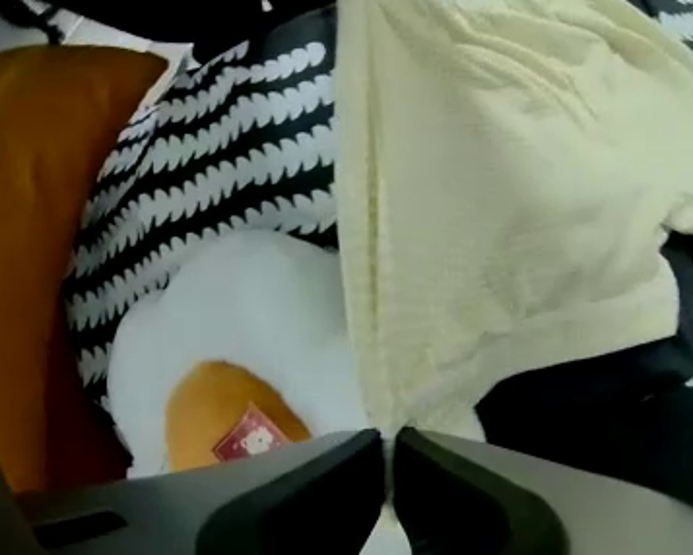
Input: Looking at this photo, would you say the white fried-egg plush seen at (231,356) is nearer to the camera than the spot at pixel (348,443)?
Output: no
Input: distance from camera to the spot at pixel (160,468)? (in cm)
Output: approximately 19.3 cm
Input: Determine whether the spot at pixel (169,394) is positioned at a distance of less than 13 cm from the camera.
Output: no
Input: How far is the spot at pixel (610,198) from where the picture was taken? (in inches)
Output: approximately 6.5 in
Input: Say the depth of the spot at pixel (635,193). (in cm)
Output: approximately 16.0 cm
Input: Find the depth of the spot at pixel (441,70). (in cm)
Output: approximately 20.9 cm
